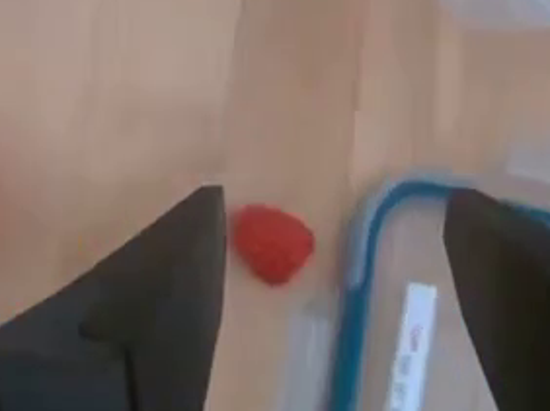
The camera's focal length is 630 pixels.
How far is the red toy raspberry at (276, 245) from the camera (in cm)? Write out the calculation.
Actual size ≈ 2.7 cm
Edges: (240, 210), (300, 269)
Size in the image = √((300 - 240)² + (269 - 210)²) = 84 px
Depth = focal length × actual size / size in the image = 630 × 2.7 / 84 = 20.2 cm
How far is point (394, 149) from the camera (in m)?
0.24
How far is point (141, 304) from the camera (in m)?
0.07
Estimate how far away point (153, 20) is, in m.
0.21
